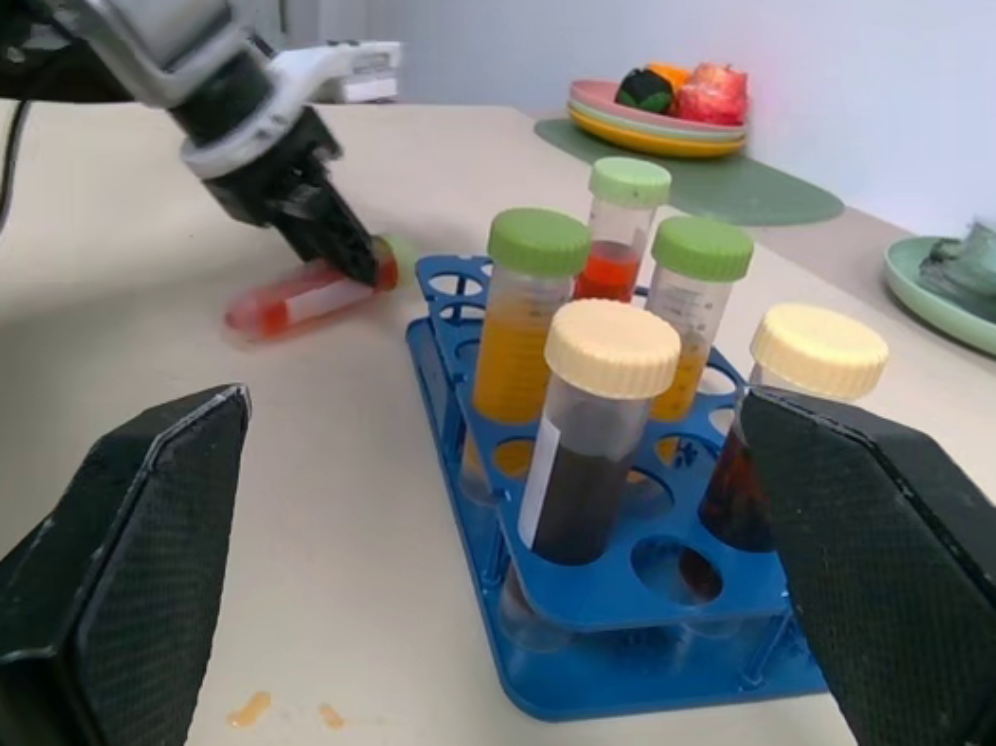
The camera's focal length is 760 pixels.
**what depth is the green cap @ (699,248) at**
25.7 cm

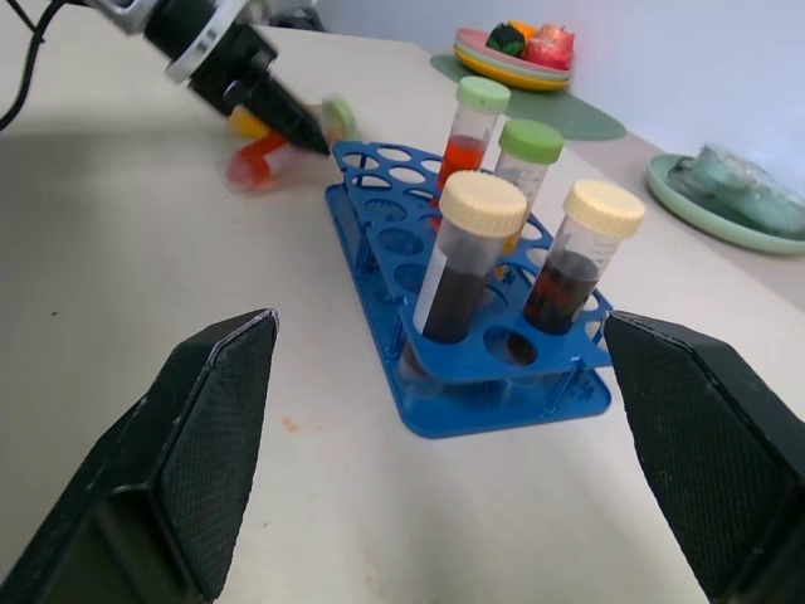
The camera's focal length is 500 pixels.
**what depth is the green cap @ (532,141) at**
26.2 cm

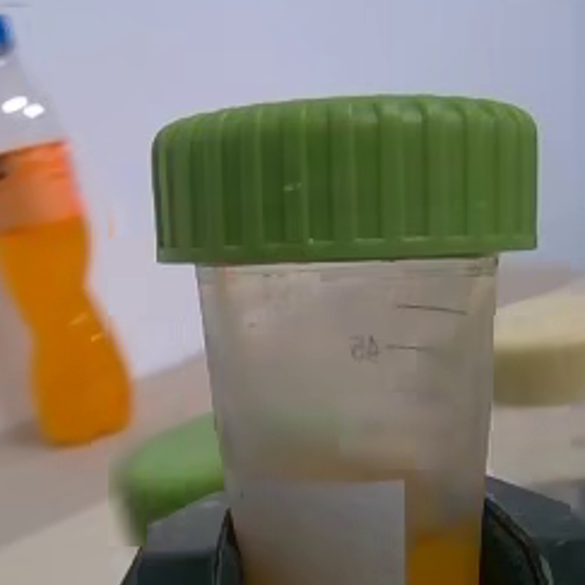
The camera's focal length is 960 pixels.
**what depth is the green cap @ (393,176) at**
7.1 cm

